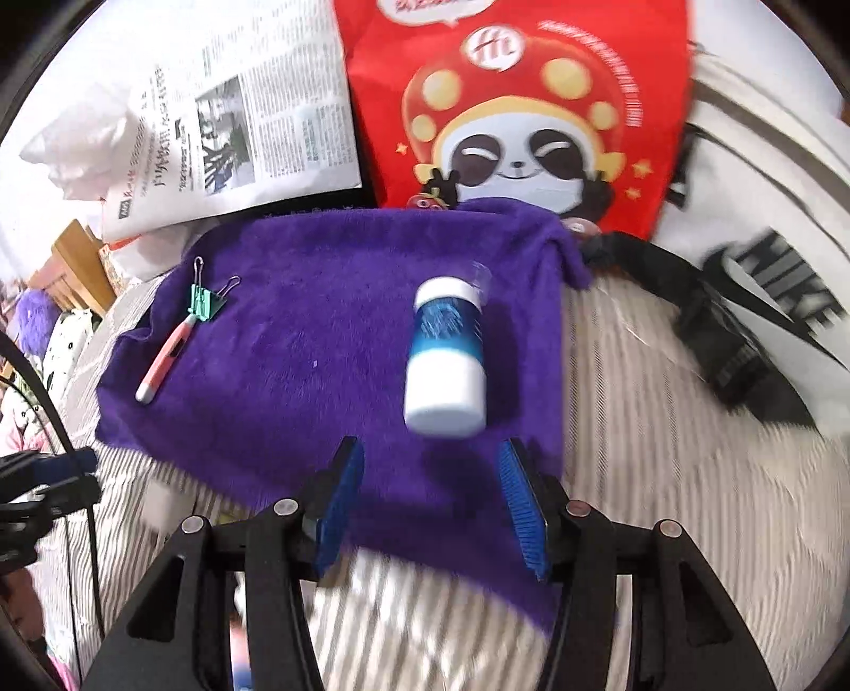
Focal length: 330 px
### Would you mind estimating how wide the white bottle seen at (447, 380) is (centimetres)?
That'd be about 3.3 cm.

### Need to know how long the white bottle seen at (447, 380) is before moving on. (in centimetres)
8.2 cm, roughly.

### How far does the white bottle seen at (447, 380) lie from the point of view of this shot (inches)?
The camera is 5.4 in from the white bottle seen at (447, 380).

